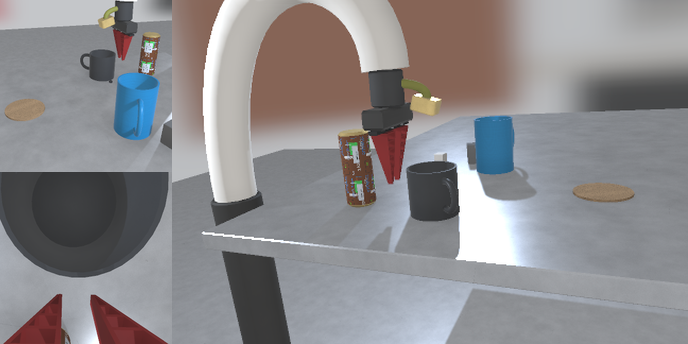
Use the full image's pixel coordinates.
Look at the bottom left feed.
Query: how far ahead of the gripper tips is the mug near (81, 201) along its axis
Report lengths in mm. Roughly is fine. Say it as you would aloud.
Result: Forty-four millimetres.
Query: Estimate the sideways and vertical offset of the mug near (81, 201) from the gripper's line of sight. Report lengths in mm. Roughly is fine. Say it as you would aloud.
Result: Right: six millimetres / up: seventy-two millimetres.
